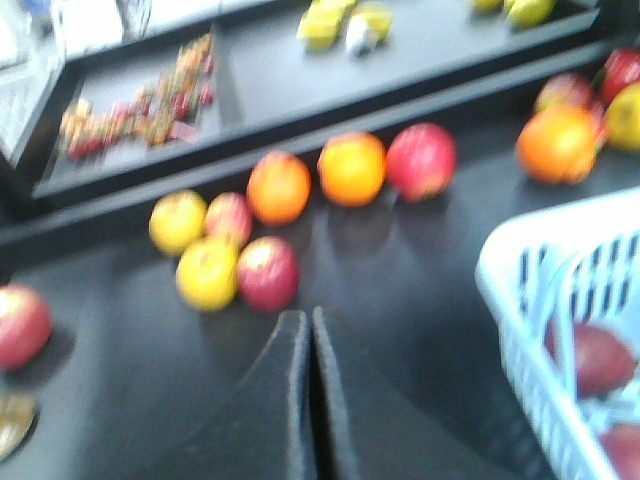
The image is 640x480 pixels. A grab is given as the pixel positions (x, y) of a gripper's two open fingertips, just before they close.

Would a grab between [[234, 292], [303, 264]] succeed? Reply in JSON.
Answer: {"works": true}

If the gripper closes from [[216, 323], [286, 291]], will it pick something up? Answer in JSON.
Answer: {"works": false, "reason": "finger_hits_object"}

